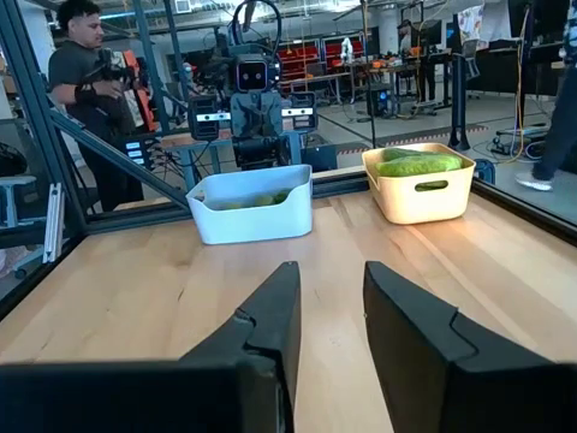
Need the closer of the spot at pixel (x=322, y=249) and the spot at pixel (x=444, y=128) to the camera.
the spot at pixel (x=322, y=249)

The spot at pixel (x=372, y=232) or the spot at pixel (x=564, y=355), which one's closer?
the spot at pixel (x=564, y=355)

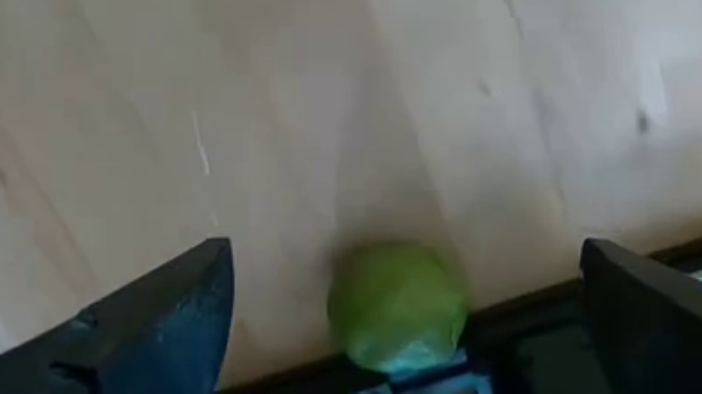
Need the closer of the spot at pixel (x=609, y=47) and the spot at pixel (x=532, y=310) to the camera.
the spot at pixel (x=609, y=47)

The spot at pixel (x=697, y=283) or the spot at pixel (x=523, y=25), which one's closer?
the spot at pixel (x=697, y=283)

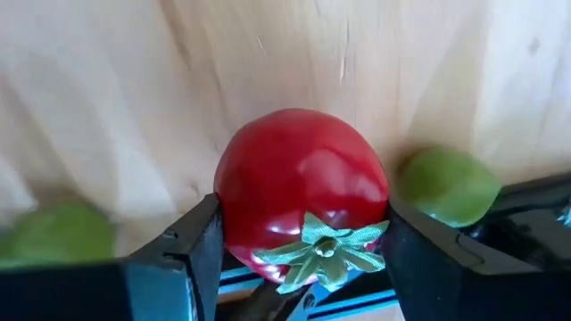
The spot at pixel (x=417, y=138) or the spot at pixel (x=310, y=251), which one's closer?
the spot at pixel (x=310, y=251)

